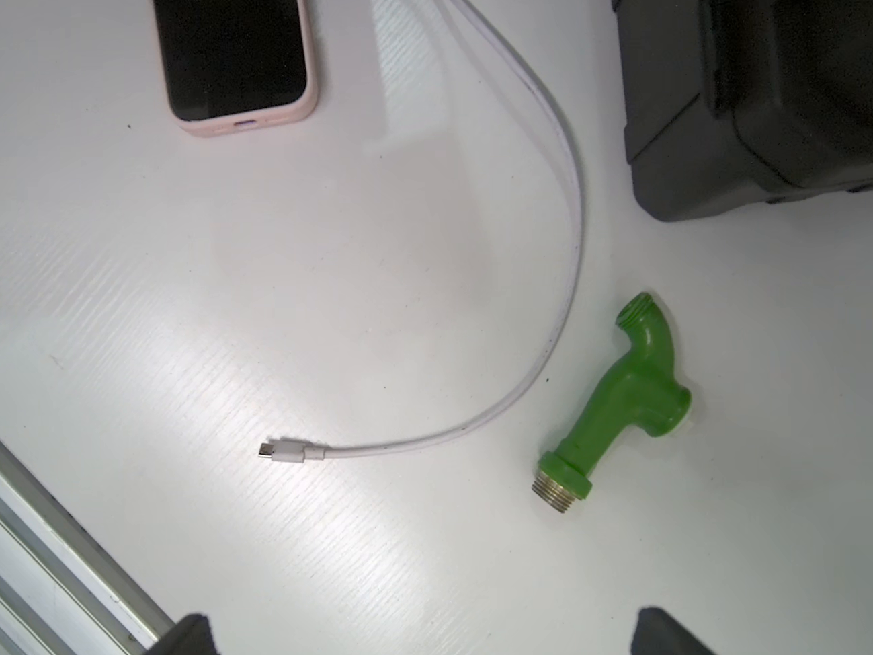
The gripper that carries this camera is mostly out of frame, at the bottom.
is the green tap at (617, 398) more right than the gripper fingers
Yes.
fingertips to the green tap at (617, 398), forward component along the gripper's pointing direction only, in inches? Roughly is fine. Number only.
5
